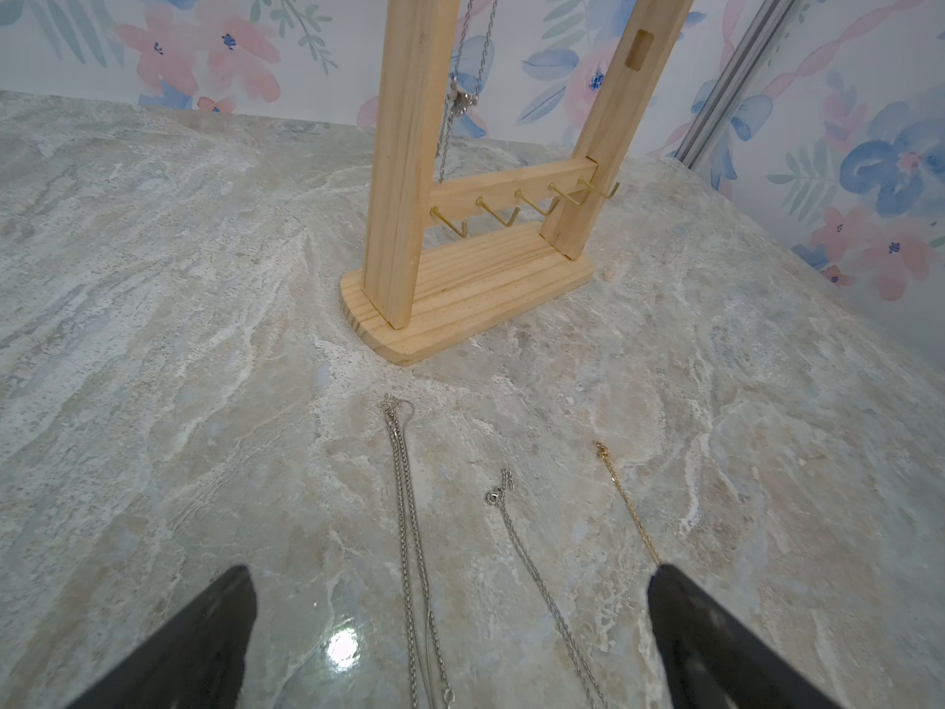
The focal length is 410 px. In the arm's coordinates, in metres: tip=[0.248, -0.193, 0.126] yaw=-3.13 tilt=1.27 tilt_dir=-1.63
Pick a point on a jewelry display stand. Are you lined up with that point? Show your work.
Jewelry display stand: at (473, 277)
Spot straight below the gripper: (391, 676)
Error right in the picture: about 0.039 m
Error up in the picture: about 0.255 m
Picture right, in the arm's axes = (cos(yaw), sin(yaw)) = (cos(-3.13), sin(-3.13)) = (-1.000, -0.012)
Picture up, in the arm's axes = (-sin(yaw), cos(yaw)) = (0.012, -1.000)
Move = error right * picture right + error up * picture up = 0.039 * (-1.000, -0.012) + 0.255 * (0.012, -1.000) = (-0.036, -0.255) m
Goal = tip + move = (0.248, -0.193) + (-0.036, -0.255) = (0.212, -0.448) m
Length of the move = sqrt((-0.036)^2 + (-0.255)^2) = 0.258 m
Lined up (within 0.02 m)? 0.258 >= 0.02, so no
